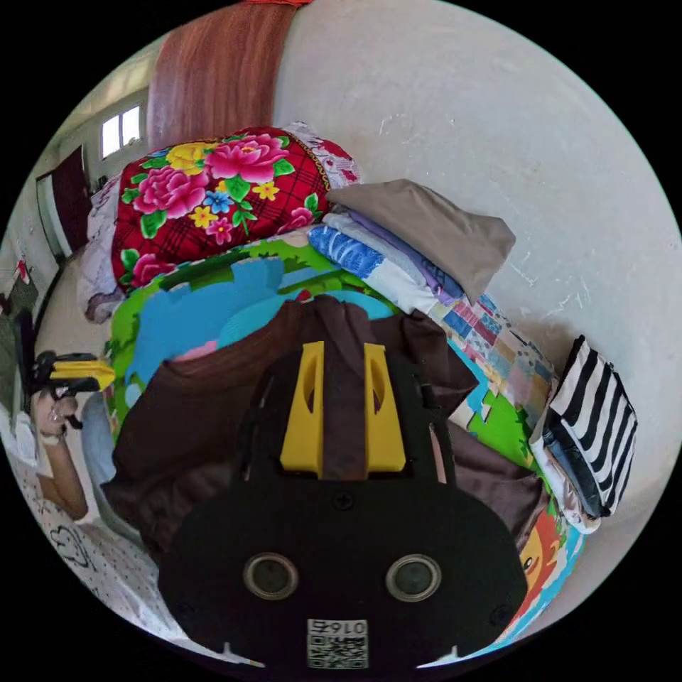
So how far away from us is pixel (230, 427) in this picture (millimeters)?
253 millimeters
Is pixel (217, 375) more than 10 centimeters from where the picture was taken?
yes
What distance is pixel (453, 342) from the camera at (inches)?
17.4 inches
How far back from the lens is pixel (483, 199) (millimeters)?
416 millimeters
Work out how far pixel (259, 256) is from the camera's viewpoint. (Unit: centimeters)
49.3 centimeters
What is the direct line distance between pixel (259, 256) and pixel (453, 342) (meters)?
0.553 meters
